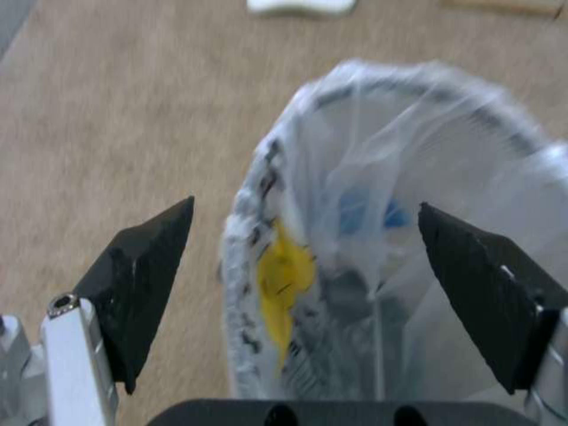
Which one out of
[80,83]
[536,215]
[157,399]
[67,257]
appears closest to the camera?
[536,215]

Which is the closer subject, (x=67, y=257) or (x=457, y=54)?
(x=67, y=257)

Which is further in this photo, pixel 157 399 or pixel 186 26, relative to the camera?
pixel 186 26

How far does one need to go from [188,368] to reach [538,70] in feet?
2.383

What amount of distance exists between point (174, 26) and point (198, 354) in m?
0.562

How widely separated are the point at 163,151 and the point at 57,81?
0.315m

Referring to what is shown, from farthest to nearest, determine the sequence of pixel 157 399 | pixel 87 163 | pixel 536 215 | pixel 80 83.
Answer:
pixel 80 83 > pixel 87 163 > pixel 157 399 > pixel 536 215

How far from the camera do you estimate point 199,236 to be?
0.465 m

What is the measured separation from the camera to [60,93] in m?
0.606

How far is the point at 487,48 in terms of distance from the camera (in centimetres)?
57.3

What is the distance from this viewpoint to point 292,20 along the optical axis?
0.647 m

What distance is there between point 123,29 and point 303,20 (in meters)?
0.424

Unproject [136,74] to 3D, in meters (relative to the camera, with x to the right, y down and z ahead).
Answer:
(-0.318, -0.228, 0.612)

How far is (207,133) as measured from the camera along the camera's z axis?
540 millimetres

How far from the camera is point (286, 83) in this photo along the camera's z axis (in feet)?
1.888

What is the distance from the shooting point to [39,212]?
1.631 feet

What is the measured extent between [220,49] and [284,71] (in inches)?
6.01

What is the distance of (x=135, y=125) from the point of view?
0.557m

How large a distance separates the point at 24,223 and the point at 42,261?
7.7cm

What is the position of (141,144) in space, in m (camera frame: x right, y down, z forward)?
(-0.271, -0.102, 0.540)

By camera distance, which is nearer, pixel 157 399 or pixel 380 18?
pixel 157 399

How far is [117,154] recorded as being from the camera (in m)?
0.534

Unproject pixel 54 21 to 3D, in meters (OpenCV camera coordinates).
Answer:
(-0.575, -0.365, 0.708)
